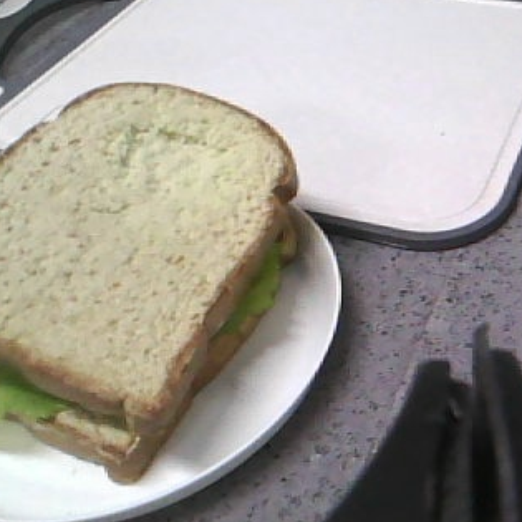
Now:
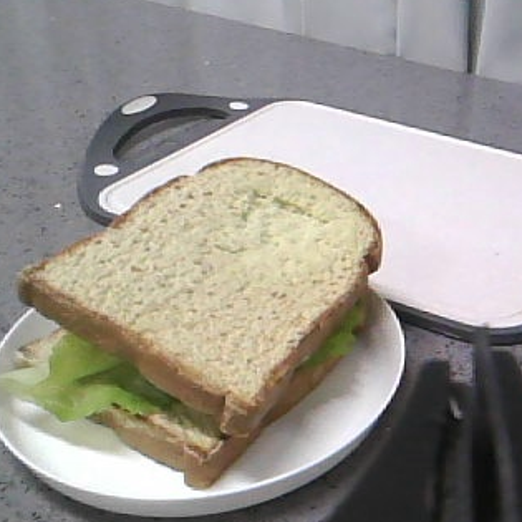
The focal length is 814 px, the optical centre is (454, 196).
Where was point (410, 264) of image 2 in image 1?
[343, 163]
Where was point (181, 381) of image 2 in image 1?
[71, 390]
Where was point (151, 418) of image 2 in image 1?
[58, 417]
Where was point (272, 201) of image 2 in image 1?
[156, 134]
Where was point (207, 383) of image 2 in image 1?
[101, 389]
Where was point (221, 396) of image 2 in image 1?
[119, 402]
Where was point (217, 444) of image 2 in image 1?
[134, 441]
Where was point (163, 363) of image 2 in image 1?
[45, 373]
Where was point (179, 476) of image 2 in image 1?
[103, 472]
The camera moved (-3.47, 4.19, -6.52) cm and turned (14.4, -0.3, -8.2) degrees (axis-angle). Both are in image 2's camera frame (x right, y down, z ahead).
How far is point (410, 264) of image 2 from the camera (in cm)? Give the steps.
Same point in image 1: (343, 163)
Lens distortion: small
Without the rotation = (343, 163) rotated by (-14.4, 0.3, 8.2) degrees = (336, 354)
Shift in y = 354 - 264 = 90 px
Pixels from centre = 354 - 196 = 158 px
Depth = (focal length * move down - pixels from centre * move ahead) / shift = (814 * 4.19 - 158 * (-6.52)) / 90 = (3410.66 - (-1030.16)) / 90 = 4440.82 / 90 = 49.3 cm
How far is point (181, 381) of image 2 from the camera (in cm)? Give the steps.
Same point in image 1: (71, 390)
Lens distortion: small
Without the rotation = (71, 390) rotated by (-14.4, 0.3, 8.2) degrees = (1, 559)
Shift in x = 1 - 181 = -180 px
Pixels from centre = 1 - 454 = -453 px
Depth = (focal length * move right - pixels from centre * move ahead) / shift = (814 * (-3.47) - (-453) * (-6.52)) / (-180) = (-2824.58 - 2953.56) / (-180) = -5778.14 / (-180) = 32.1 cm
